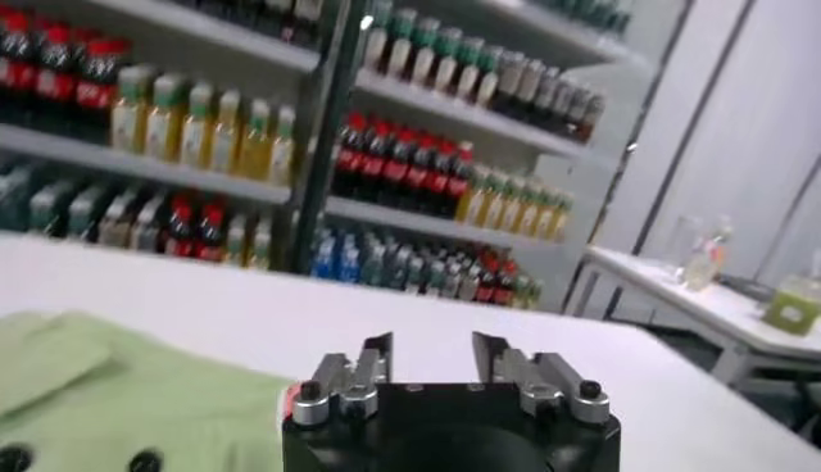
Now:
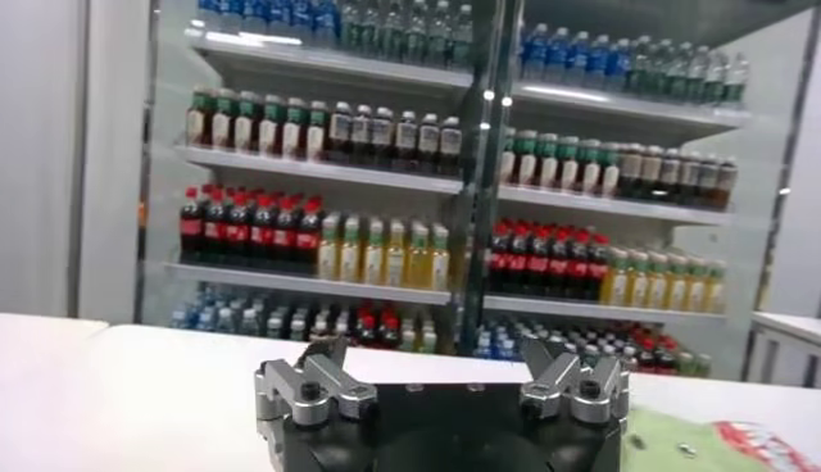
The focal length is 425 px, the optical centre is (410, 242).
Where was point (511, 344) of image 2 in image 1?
[355, 254]
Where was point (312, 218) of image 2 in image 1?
[103, 65]
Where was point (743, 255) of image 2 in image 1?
[590, 191]
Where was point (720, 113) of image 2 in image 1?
[604, 41]
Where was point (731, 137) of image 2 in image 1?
[607, 71]
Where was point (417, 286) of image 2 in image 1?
[250, 177]
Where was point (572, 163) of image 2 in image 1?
[450, 62]
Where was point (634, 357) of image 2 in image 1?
[477, 276]
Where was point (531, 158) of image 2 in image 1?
[405, 45]
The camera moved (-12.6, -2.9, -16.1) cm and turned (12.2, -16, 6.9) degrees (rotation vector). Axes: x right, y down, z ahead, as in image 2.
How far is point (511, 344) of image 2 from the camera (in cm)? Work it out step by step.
In image 1: (355, 254)
Lens distortion: small
Corrected for the turn = (355, 254) rotated by (-12.2, 16, -6.9) degrees = (482, 347)
Parallax in x = 482 - 511 = -29 px
Pixels from centre = 482 - 410 = 72 px
Depth = (focal length × move right - pixels from centre × move ahead) / parallax = (425 × (-12.6) - 72 × (-16.1)) / (-29) = (-5355 - (-1159.2)) / (-29) = -4195.8 / (-29) = 144.7 cm
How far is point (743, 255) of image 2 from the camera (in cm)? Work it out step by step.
In image 1: (590, 191)
Lens distortion: small
Corrected for the turn = (590, 191) rotated by (-12.2, 16, -6.9) degrees = (747, 248)
Parallax in y = 248 - 255 = -7 px, too small to triangulate
Depth ≈ 145.1 cm
